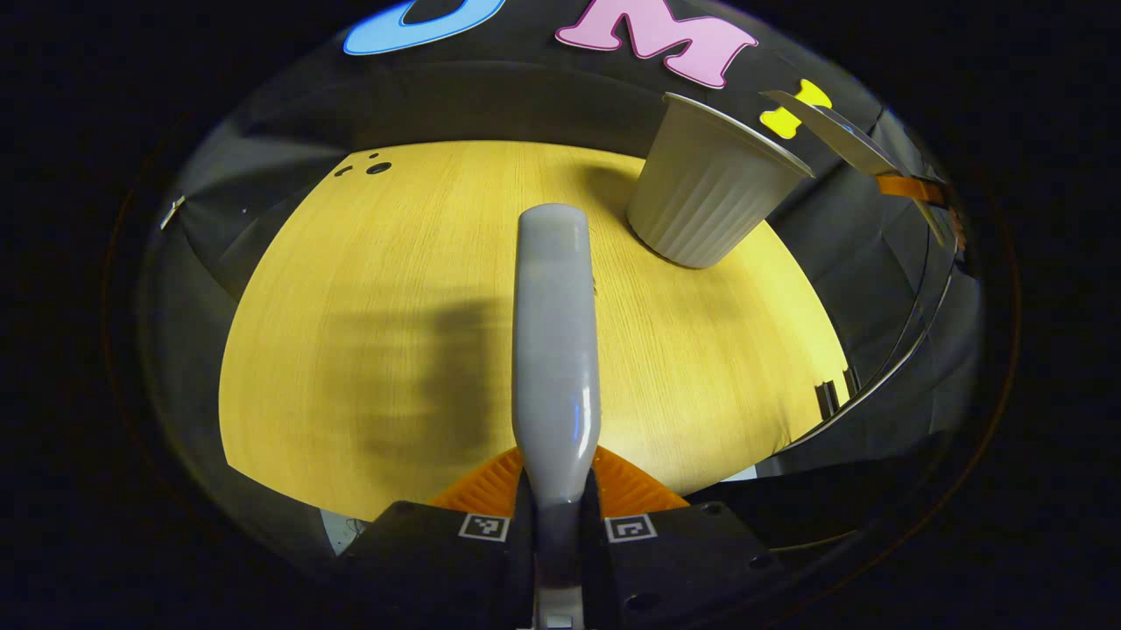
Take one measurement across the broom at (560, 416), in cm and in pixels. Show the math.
Real size ≈ 3.4 cm
Edges: (512, 416), (600, 416)
Size in the image = 600 − 512 = 88 px
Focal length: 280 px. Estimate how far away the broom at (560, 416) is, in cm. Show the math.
Depth = focal length × real size ÷ size in the image = 280 × 3.4 ÷ 88 = 10.8 cm
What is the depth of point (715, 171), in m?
0.208
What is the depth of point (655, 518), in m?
0.064
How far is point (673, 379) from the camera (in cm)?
27.0
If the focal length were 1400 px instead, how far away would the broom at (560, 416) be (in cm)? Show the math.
Depth = focal length × real size ÷ size in the image = 1400 × 3.4 ÷ 88 = 54.1 cm
